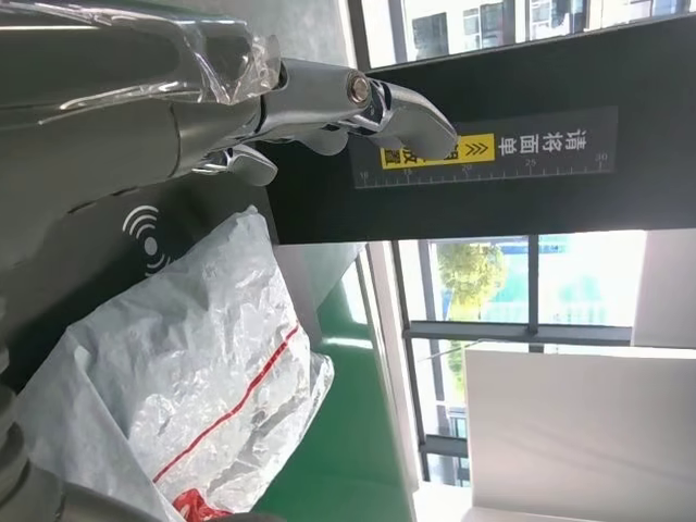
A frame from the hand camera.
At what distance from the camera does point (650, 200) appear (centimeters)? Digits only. 33.8
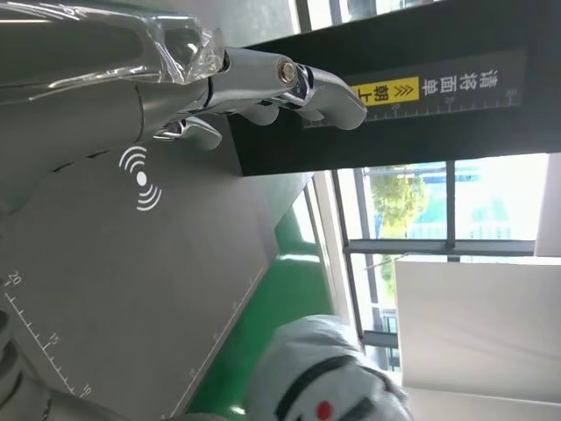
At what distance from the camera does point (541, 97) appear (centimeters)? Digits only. 31.8
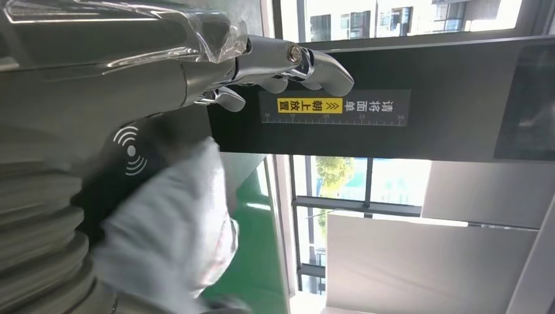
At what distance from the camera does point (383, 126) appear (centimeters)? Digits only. 36.2
